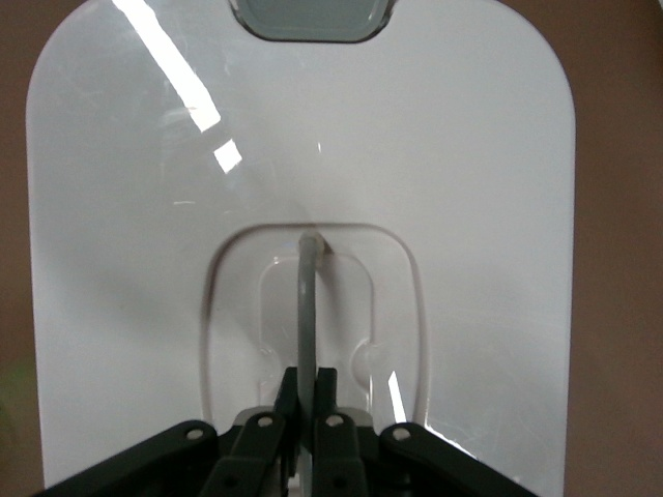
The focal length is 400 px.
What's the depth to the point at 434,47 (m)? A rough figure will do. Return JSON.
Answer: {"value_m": 0.16}
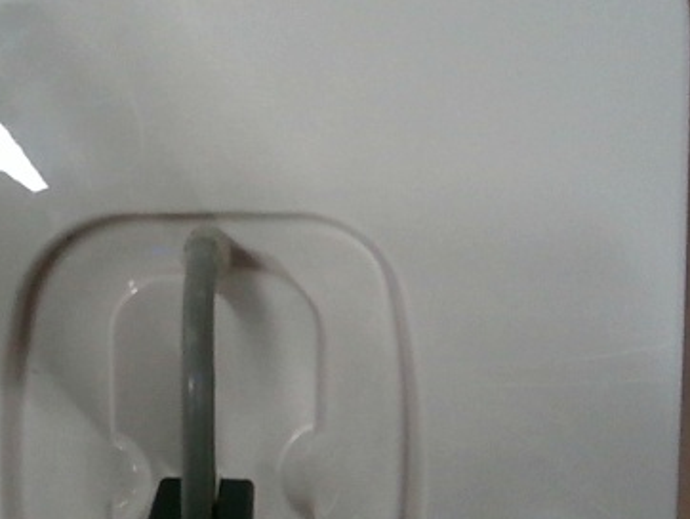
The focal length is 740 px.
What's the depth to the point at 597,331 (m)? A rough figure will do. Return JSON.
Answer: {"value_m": 0.18}
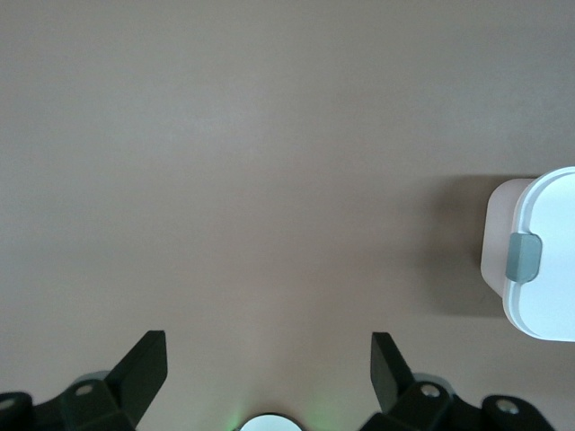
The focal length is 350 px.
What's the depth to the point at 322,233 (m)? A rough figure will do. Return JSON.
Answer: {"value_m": 0.63}
